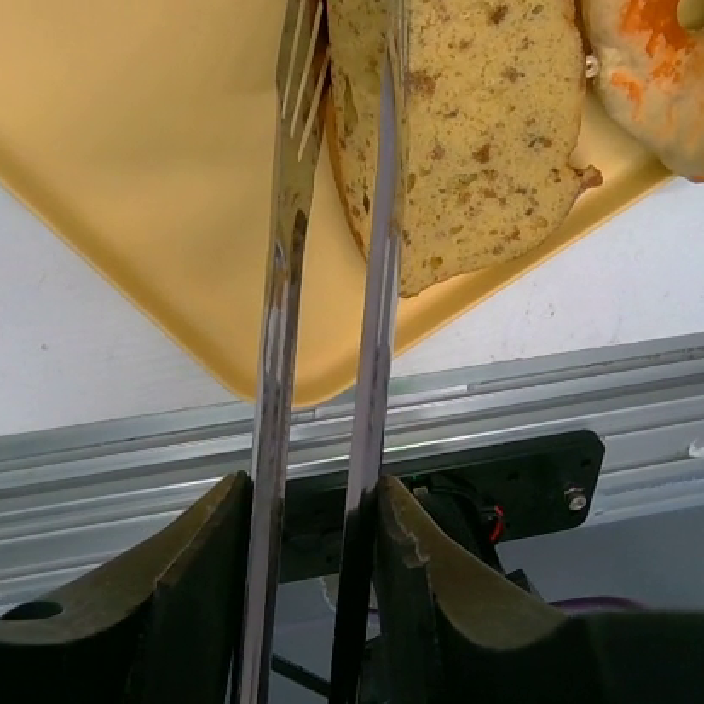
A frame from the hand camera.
### If this scene were split into depth-ordered layers for compositing, would the layer for the speckled bread slice seen at (486, 135) sit below the layer for the metal rail seen at (50, 493)?
No.

### To guide a person at the camera from the metal rail seen at (50, 493) to the speckled bread slice seen at (486, 135), do I say go left or right?
Right.

### In pixel coordinates where y counts downward from the top row, which of the speckled bread slice seen at (486, 135) or the metal rail seen at (50, 493) has the larger y value?
The metal rail.

### A curtain is raised over the photo from its bottom edge. Which of the metal rail seen at (50, 493) or the speckled bread slice seen at (486, 135) gets covered first?
The metal rail.

### Of the statements the metal rail seen at (50, 493) is nearer or the speckled bread slice seen at (486, 135) is nearer, regarding closeness to the lens, which one is an error?
The metal rail is nearer.

### Which has fewer pixel columns between it and the image's right edge: the metal rail seen at (50, 493) or the speckled bread slice seen at (486, 135)?
The speckled bread slice.

